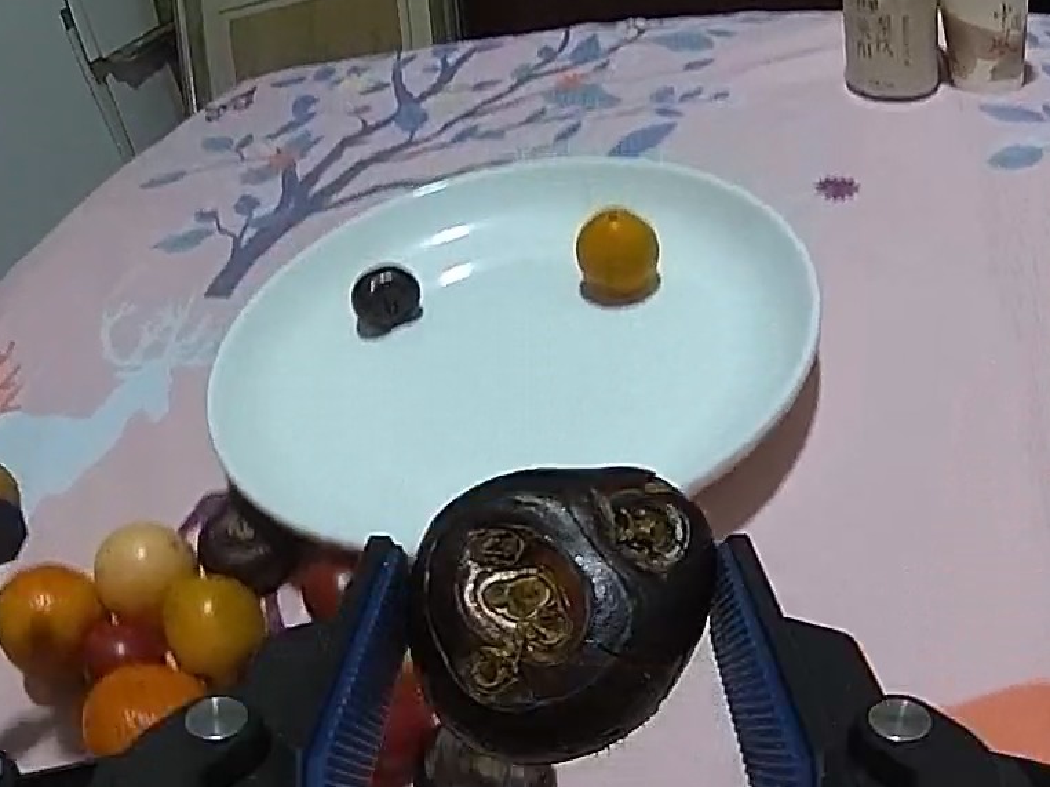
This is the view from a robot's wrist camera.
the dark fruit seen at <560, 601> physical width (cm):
4.0
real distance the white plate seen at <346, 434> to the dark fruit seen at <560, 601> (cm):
25.5
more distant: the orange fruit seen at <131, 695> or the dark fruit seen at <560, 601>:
orange fruit
